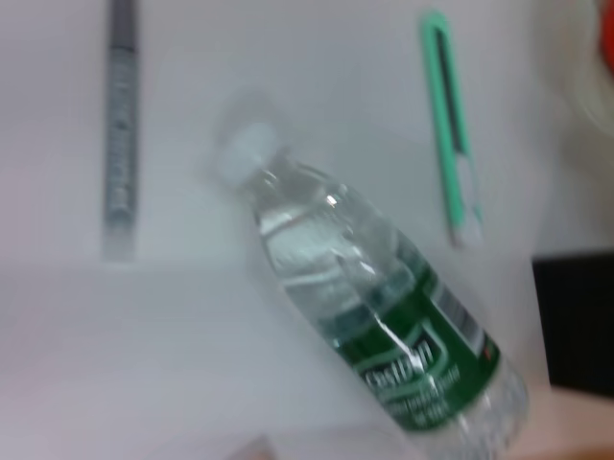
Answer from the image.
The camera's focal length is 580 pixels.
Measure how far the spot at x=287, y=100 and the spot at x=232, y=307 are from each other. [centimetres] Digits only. 11.0
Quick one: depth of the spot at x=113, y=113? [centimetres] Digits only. 27.2
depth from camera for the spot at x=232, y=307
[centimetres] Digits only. 28.4
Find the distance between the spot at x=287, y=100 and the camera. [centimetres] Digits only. 30.3
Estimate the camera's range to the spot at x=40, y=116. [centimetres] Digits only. 27.0
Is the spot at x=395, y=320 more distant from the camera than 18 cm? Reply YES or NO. YES.
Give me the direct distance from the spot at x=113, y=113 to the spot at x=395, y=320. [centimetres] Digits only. 16.0
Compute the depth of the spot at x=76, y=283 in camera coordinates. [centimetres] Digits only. 26.7
